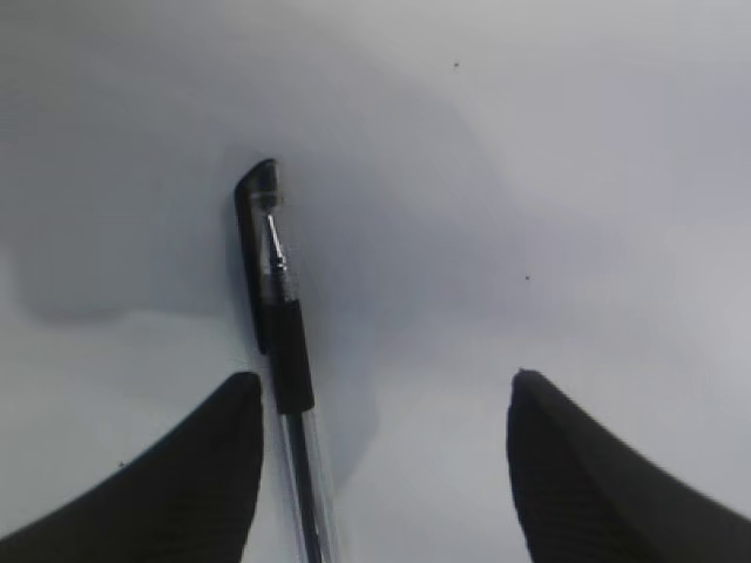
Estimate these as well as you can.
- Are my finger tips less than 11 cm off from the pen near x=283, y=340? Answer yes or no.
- Yes
